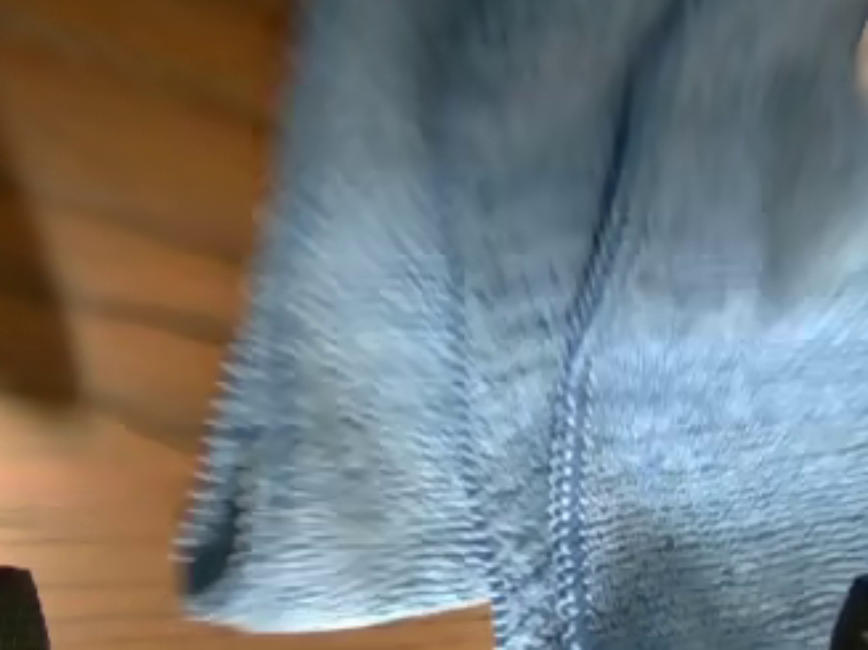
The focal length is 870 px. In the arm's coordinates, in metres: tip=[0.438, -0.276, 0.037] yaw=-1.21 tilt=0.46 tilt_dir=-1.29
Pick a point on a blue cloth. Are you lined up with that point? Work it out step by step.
Blue cloth: pixel (678, 319)
Going straight down, the gripper lands at: (336, 477)
Error right in the image: about 0.050 m
Error up in the image: about 0.016 m
Image right, in the arm's axes = (cos(yaw), sin(yaw)) = (cos(-1.21), sin(-1.21)) = (0.353, -0.936)
Image up, in the arm's axes = (-sin(yaw), cos(yaw)) = (0.936, 0.353)
Move = error right * image right + error up * image up = 0.050 * (0.353, -0.936) + 0.016 * (0.936, 0.353) = (0.033, -0.041) m
Goal = tip + move = (0.438, -0.276) + (0.033, -0.041) = (0.471, -0.317) m
Length of the move = sqrt(0.033^2 + (-0.041)^2) = 0.053 m
Lined up (within 0.02 m)? 0.053 >= 0.02, so no
